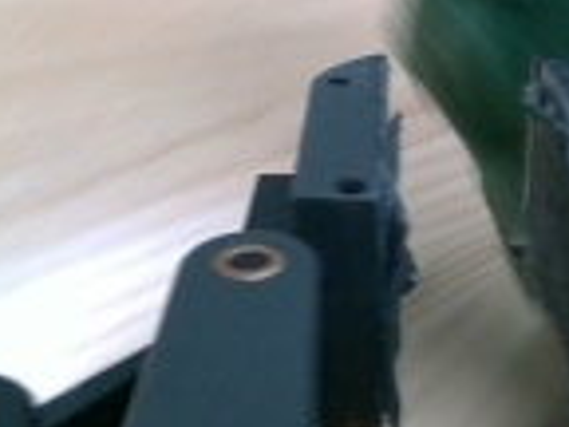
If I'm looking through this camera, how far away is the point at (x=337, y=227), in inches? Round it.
Approximately 3 inches.

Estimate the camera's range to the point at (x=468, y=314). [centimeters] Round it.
Approximately 27 centimeters.

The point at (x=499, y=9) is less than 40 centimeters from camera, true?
Yes.

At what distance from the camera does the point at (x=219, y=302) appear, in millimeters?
Approximately 71 millimeters.

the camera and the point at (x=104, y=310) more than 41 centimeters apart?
No.

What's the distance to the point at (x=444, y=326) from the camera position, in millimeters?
Approximately 265 millimeters.

